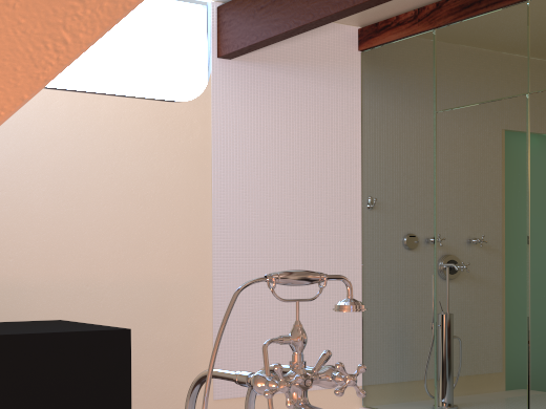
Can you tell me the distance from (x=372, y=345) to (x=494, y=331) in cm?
103

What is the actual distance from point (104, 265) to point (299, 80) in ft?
5.52

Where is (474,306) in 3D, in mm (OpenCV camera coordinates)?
(1088, 553, 4986)

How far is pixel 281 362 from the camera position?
5455 mm

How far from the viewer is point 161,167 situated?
5.11 meters

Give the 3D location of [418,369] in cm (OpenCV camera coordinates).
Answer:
(85, 96, 534)

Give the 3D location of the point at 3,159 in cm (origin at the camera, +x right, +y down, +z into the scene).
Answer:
(-133, -22, 464)

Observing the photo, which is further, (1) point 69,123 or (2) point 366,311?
(2) point 366,311

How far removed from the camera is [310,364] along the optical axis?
5.56 metres

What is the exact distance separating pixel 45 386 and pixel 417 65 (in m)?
2.99

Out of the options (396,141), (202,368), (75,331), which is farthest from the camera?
(396,141)

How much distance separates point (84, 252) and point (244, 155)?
3.68 ft

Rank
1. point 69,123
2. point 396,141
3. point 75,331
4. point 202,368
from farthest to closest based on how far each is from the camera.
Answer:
point 396,141 → point 202,368 → point 69,123 → point 75,331

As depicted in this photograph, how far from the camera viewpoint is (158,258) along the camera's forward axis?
5.06 metres

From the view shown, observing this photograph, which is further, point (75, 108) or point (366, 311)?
point (366, 311)

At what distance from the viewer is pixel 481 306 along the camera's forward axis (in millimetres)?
4940

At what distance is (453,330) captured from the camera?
201 inches

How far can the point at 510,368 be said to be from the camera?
15.6 feet

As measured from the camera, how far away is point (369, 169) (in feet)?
19.0

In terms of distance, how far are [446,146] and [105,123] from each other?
1.87m

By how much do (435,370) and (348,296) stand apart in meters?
3.48

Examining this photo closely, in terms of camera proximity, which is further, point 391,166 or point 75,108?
point 391,166

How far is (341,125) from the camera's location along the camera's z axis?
19.0ft
